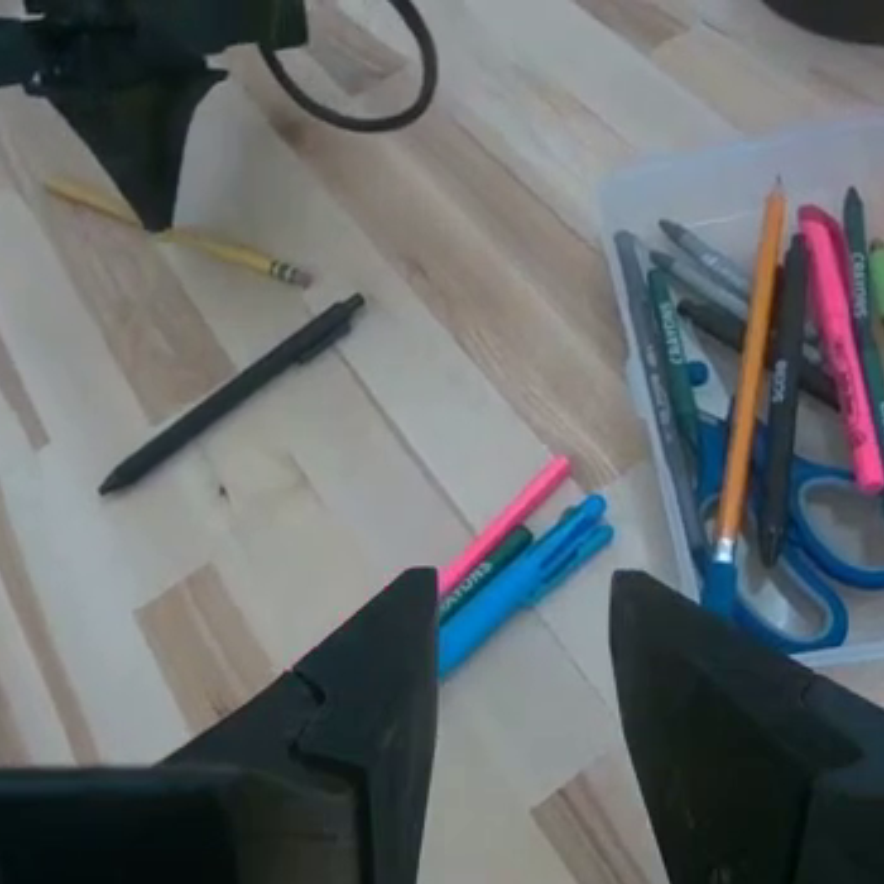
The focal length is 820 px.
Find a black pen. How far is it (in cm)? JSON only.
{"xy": [324, 329], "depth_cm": 37.6}
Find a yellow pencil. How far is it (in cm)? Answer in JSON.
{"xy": [71, 190], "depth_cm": 44.5}
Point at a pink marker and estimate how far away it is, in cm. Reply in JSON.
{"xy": [829, 289], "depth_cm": 32.6}
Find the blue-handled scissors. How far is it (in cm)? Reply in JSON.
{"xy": [817, 567], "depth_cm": 28.9}
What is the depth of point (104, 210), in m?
0.436
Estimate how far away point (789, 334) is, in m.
0.318
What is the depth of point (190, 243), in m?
0.417
